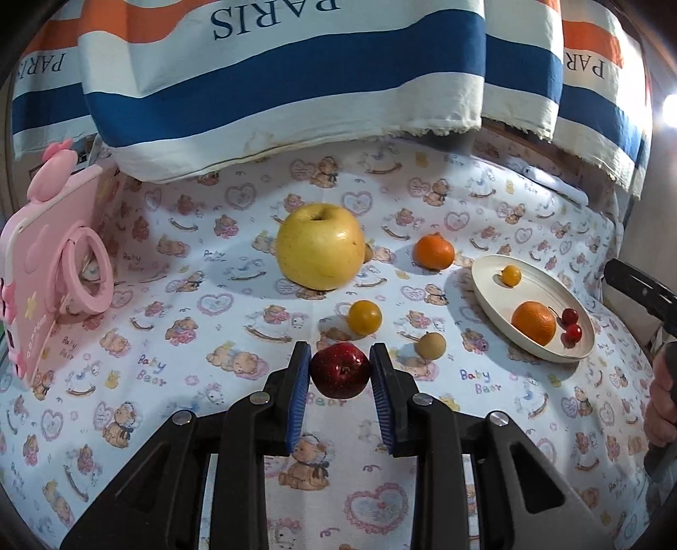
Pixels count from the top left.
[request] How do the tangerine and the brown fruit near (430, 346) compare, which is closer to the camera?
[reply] the brown fruit
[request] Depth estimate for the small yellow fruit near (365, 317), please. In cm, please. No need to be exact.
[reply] 20 centimeters
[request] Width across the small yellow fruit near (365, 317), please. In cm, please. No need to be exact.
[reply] 3 centimeters
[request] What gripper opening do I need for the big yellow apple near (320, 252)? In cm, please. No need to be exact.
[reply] 8 centimeters
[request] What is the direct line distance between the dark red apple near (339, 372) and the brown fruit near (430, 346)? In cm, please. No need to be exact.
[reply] 11 centimeters
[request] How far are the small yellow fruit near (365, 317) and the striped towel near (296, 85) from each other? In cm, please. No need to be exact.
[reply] 21 centimeters
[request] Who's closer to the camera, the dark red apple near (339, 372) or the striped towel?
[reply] the dark red apple
